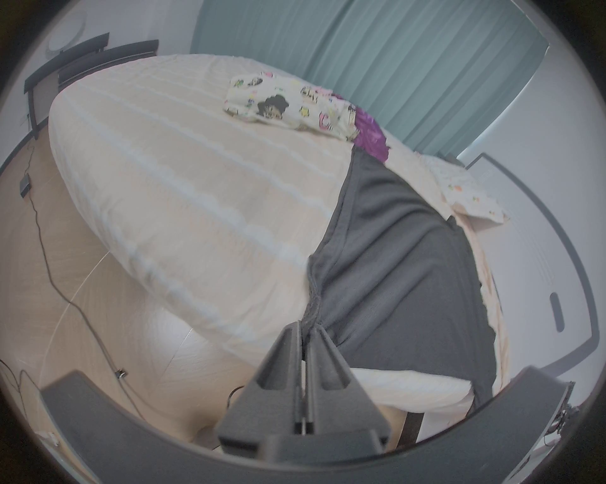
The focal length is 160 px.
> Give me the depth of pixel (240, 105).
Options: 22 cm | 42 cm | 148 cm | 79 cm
22 cm
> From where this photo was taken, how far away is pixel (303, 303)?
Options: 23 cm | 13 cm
13 cm
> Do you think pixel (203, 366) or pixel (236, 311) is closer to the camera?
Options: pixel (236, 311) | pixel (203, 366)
pixel (236, 311)
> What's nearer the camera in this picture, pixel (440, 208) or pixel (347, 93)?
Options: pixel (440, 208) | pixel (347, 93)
pixel (440, 208)
